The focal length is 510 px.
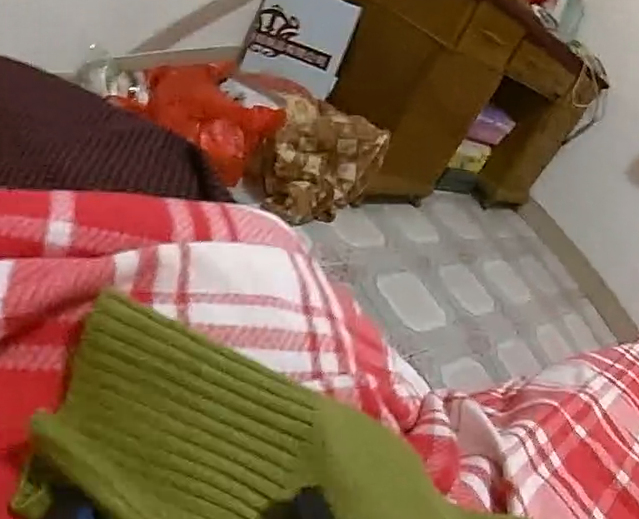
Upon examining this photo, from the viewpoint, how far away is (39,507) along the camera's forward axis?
3.46 inches

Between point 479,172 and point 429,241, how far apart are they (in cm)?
59.1

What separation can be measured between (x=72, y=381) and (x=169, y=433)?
0.028 meters

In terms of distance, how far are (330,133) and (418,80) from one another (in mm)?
296

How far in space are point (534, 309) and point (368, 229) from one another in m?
0.685

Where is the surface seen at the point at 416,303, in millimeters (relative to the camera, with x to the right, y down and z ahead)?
(257, 107, 1321)

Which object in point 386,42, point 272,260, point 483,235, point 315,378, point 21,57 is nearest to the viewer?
point 315,378

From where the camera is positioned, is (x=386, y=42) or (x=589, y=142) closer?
(x=386, y=42)

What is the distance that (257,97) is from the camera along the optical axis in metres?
1.375

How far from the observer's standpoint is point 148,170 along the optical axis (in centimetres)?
20.3

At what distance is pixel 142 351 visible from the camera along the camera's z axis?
114 mm

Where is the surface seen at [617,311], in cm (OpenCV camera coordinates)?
(131.2, 14.2, 194.2)

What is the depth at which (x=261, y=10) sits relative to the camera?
1.452 m

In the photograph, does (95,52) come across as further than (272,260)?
Yes

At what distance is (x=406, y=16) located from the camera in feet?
4.286

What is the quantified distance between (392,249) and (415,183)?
11.50 inches

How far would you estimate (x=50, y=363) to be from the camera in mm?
115

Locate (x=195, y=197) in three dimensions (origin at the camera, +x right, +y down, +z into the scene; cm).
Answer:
(-5.0, -2.6, 20.6)

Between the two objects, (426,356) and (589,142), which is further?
(589,142)

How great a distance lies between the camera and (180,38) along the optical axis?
1.395 m

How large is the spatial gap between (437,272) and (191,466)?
1434mm

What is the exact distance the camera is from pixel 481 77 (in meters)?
1.385

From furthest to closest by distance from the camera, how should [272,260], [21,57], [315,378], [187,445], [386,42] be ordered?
[386,42] > [21,57] > [272,260] > [315,378] > [187,445]
